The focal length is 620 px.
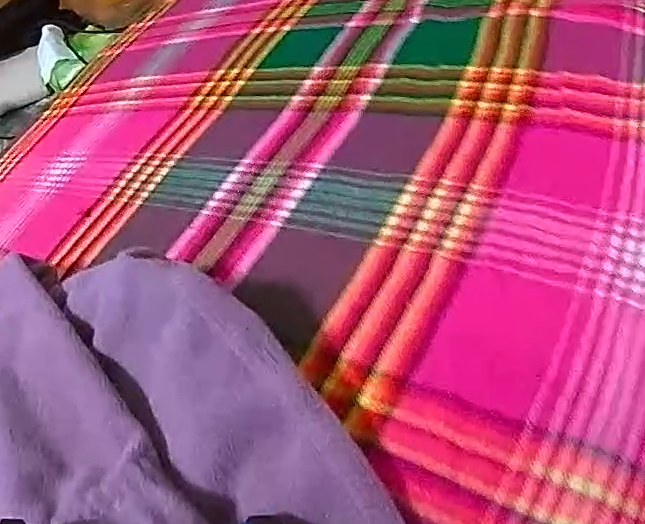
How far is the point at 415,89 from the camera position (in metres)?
0.232

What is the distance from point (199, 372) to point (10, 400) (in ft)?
0.192

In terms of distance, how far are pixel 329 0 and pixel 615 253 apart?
9.23 inches

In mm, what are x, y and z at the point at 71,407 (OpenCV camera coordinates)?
(-65, 38, 146)

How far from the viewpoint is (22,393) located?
6.09 inches

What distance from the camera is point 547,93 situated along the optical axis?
204mm

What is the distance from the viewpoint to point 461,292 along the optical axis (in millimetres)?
159

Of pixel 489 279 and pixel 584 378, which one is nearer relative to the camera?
pixel 584 378

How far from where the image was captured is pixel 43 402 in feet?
0.494

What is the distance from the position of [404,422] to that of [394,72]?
157 mm

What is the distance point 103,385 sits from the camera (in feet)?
0.487

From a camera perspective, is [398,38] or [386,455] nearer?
[386,455]

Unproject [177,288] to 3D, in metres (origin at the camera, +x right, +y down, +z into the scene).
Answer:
(-0.039, 0.007, 0.161)

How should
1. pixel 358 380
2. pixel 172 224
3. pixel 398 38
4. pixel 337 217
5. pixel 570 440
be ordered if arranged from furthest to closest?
1. pixel 398 38
2. pixel 172 224
3. pixel 337 217
4. pixel 358 380
5. pixel 570 440

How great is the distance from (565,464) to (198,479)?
8.2 centimetres

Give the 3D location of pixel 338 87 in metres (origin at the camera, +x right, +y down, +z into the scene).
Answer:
(0.010, -0.074, 0.255)

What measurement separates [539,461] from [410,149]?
11.7 centimetres

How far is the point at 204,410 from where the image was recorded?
0.458ft

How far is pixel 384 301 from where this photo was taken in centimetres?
16.5

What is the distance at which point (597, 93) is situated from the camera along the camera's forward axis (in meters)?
0.196

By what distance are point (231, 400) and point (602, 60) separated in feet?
0.605

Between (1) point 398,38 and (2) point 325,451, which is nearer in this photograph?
(2) point 325,451

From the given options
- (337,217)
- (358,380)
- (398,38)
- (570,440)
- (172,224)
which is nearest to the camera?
(570,440)
